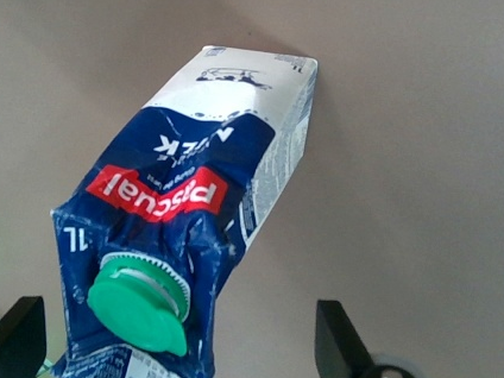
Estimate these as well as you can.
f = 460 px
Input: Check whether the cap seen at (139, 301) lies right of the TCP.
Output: No
